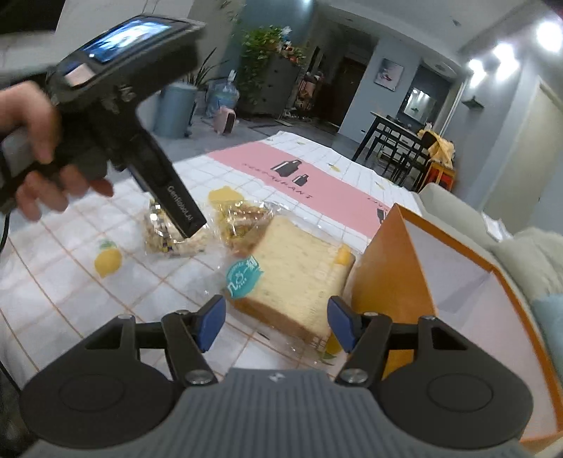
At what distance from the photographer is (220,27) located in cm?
175.8

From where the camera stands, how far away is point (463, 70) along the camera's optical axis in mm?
2727

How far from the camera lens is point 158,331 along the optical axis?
7.9 centimetres

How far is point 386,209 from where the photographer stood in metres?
0.633

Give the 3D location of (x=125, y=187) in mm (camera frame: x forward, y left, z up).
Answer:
(305, 205, 67)

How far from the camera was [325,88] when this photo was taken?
4703 millimetres

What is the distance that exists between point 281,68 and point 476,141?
7.979 ft

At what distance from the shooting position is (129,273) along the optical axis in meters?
0.204

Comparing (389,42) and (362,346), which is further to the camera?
(389,42)

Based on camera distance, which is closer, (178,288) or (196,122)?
(178,288)

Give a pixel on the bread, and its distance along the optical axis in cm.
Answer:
(299, 275), 21.9 cm

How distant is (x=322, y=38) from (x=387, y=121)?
2.537m

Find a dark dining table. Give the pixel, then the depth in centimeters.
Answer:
(398, 141), 296.1 centimeters

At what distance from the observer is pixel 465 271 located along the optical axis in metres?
0.267

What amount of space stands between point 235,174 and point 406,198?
0.656 m

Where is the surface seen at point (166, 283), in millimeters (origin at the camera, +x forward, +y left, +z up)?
(213, 98, -40)

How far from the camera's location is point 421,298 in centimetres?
14.7

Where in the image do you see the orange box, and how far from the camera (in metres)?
(457, 282), 0.275 metres

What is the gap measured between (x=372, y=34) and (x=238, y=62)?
2967 mm

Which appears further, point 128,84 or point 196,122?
point 196,122
